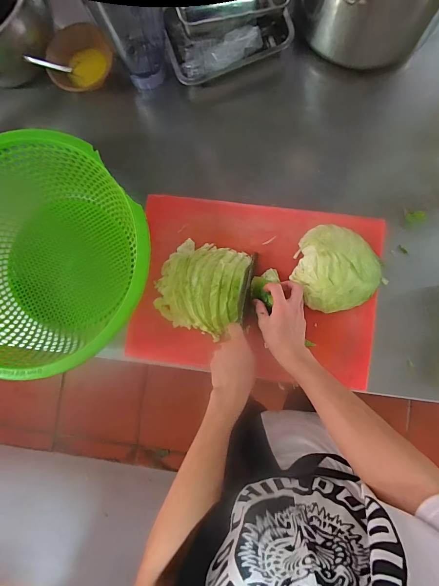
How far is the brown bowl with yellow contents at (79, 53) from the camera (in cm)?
65.4
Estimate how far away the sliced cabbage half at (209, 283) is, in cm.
58.7
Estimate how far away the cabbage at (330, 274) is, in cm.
55.5
